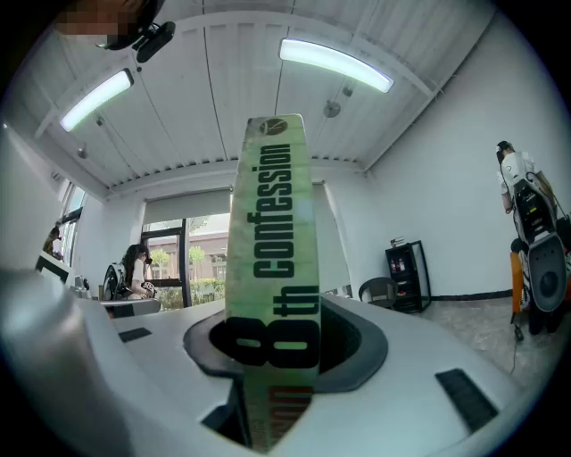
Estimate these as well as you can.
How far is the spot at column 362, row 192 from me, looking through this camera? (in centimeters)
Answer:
244.6 centimeters
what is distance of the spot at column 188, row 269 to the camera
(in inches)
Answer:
71.5 inches
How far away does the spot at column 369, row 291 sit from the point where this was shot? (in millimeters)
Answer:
1727 millimeters
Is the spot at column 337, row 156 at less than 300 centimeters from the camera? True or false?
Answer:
True
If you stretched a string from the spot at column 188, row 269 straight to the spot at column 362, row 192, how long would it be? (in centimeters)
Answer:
342.7 centimeters
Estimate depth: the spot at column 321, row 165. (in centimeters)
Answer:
232.9 centimeters
